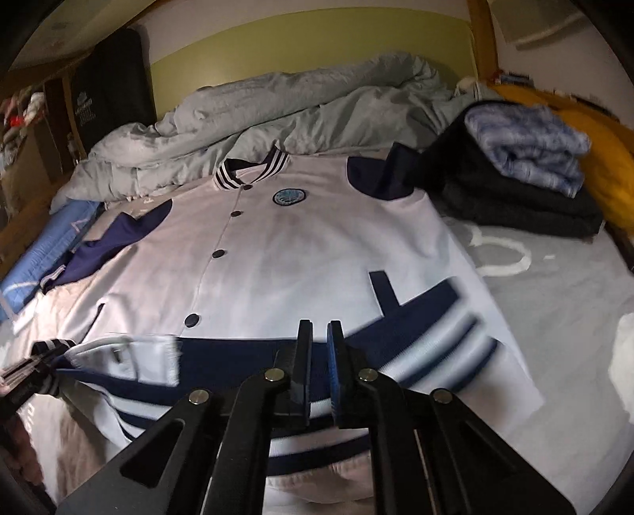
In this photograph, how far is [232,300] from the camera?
247 millimetres

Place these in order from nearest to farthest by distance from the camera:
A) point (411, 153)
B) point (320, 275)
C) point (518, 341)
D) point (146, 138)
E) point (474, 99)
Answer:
point (518, 341) < point (320, 275) < point (411, 153) < point (474, 99) < point (146, 138)

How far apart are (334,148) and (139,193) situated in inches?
25.46

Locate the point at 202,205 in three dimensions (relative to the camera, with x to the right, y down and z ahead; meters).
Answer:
(-0.245, -0.128, 0.479)

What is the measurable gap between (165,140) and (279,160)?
14.54 inches

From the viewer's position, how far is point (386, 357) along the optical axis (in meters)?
0.154

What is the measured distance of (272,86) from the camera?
52.6cm

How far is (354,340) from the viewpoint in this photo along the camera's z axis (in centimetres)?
17.8

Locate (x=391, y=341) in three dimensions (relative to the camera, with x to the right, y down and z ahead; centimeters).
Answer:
(5.3, 5.4, 16.1)

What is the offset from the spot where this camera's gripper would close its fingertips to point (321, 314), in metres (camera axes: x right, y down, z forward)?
(0.004, 0.007, 0.081)

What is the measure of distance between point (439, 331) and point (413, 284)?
6.3 centimetres

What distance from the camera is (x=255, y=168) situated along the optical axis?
551 mm

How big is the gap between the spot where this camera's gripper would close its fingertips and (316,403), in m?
0.053

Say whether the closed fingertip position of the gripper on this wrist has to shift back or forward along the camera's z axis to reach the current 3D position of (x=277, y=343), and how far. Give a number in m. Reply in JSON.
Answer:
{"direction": "forward", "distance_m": 0.064}

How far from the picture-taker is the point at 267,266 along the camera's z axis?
0.279 meters

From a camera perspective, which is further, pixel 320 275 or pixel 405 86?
pixel 405 86

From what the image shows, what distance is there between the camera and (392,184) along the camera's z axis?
34.8 centimetres

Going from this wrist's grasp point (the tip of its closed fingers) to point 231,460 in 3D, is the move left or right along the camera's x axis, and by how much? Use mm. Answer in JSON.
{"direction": "left", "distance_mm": 21}

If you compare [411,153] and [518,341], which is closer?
[518,341]

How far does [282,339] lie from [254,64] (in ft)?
3.304

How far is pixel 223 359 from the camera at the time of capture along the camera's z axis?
174mm

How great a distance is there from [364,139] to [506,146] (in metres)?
0.406

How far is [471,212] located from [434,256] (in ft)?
0.329

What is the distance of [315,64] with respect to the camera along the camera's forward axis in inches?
27.85

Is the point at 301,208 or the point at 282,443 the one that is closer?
the point at 282,443

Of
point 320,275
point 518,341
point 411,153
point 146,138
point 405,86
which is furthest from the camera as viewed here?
point 405,86

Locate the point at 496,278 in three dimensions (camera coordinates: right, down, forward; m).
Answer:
(0.187, 0.014, 0.202)
